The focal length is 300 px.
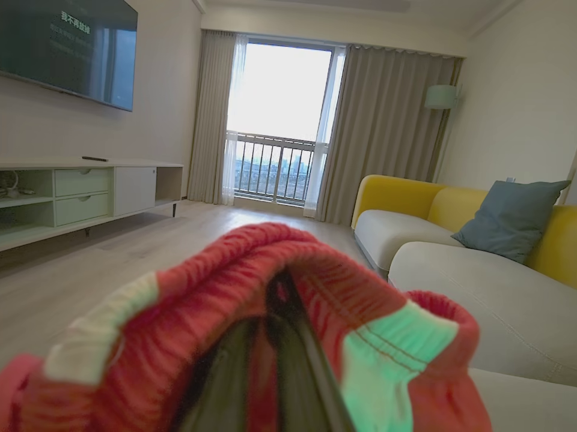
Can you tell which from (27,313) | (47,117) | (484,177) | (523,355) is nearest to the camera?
(523,355)

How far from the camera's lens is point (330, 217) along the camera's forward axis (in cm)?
365.9

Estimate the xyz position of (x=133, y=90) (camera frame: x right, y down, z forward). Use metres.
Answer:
(-1.228, -0.998, 2.261)

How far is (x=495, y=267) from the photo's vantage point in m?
1.247

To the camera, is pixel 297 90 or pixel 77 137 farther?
pixel 297 90

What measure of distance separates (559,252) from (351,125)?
8.249ft

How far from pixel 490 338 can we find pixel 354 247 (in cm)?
181.7

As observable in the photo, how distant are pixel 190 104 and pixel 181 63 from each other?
0.456 meters

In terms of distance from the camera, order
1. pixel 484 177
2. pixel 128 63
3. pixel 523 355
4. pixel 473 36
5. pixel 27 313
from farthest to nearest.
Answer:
pixel 473 36 > pixel 484 177 > pixel 128 63 > pixel 27 313 > pixel 523 355

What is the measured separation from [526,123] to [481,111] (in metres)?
0.682

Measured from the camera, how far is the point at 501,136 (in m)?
2.449

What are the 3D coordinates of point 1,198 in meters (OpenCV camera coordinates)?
(-1.190, -0.071, 1.113)

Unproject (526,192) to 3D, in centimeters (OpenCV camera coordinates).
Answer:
(114.4, -11.1, 152.3)

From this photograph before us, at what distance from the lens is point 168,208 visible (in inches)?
117.28

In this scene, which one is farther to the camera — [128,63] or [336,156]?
[336,156]

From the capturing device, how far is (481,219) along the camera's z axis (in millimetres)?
1693

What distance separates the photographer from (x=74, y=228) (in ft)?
4.714

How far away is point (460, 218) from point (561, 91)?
96.4cm

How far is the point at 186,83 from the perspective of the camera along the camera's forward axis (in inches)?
124.82

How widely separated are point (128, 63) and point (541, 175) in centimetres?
283.7

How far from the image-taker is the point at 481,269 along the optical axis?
1200 mm

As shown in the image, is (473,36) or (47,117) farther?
(473,36)

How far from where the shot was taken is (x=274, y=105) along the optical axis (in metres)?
3.651
